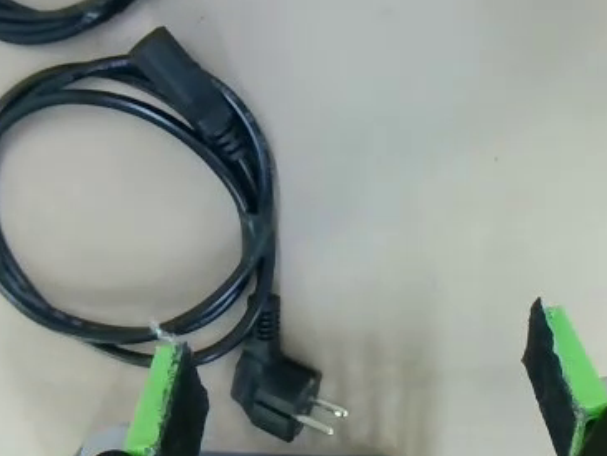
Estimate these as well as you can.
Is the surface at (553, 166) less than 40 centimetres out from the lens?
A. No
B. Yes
B. Yes
